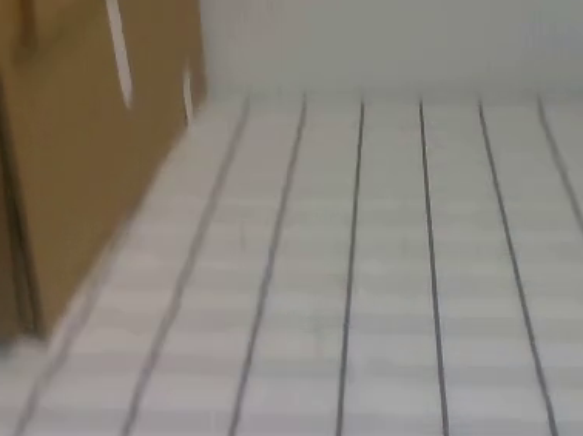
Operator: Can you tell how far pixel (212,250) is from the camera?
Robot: 57.8 centimetres
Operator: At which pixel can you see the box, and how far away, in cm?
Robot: (87,103), 53.5 centimetres
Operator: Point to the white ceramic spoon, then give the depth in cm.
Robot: I can't find the white ceramic spoon in this picture.
